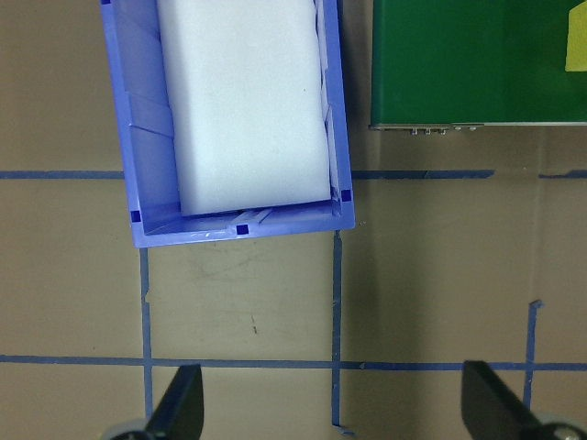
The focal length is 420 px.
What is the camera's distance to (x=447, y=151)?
49.6 centimetres

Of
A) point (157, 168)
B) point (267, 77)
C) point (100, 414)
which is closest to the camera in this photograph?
point (157, 168)

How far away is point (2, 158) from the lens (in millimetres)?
523

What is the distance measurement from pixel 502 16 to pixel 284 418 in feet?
1.706

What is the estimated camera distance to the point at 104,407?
556 mm

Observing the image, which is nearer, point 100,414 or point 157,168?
point 157,168

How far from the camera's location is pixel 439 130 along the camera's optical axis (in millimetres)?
458

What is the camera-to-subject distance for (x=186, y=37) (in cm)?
45.9

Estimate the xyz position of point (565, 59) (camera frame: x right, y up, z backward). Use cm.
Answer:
(26.3, 15.8, -41.5)

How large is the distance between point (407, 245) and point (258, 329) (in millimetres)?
212

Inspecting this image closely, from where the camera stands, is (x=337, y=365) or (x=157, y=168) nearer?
(x=157, y=168)

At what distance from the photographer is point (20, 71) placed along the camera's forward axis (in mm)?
510

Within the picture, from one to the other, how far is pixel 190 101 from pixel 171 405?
403mm

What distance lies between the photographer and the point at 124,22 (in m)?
0.382

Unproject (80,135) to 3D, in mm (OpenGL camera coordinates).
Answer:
(-264, 104, -515)

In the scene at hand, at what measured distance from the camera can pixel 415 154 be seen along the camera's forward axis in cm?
49.8

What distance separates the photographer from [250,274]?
0.524m

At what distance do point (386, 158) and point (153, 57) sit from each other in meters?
0.278

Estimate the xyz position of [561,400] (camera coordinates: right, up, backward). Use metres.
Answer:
(0.328, -0.223, -0.523)

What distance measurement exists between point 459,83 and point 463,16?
6.5 cm

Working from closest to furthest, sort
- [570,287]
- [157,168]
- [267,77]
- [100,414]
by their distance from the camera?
1. [157,168]
2. [267,77]
3. [570,287]
4. [100,414]

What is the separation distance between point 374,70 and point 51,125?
1.275 feet
